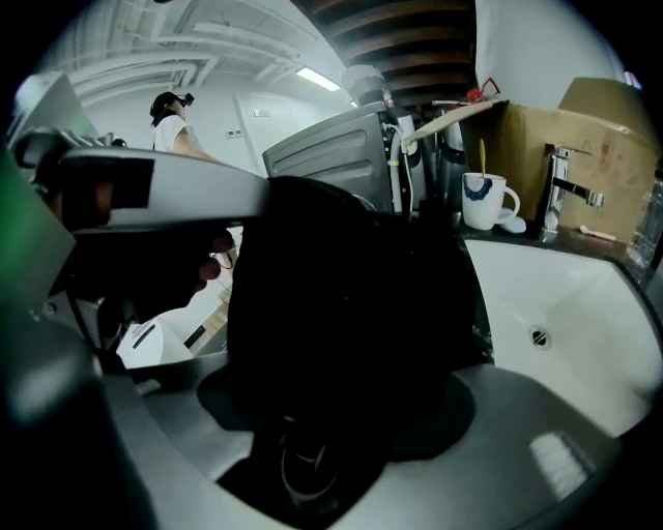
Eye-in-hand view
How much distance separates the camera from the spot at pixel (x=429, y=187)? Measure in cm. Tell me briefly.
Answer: The estimated depth of the spot at pixel (x=429, y=187) from the camera is 123.1 cm.
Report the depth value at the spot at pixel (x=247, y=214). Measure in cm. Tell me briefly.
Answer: Relative to the camera, the spot at pixel (x=247, y=214) sits at a depth of 6.8 cm.
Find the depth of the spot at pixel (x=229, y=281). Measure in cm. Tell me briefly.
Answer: Along the camera's viewing axis, the spot at pixel (x=229, y=281) is 164.1 cm out.
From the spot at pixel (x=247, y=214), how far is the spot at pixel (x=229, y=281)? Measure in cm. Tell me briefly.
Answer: From the spot at pixel (x=247, y=214) to the spot at pixel (x=229, y=281) it is 195.4 cm.
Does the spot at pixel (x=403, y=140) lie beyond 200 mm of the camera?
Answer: yes
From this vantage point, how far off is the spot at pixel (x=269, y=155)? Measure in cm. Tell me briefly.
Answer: Measured from the camera, the spot at pixel (x=269, y=155) is 55.9 cm away.
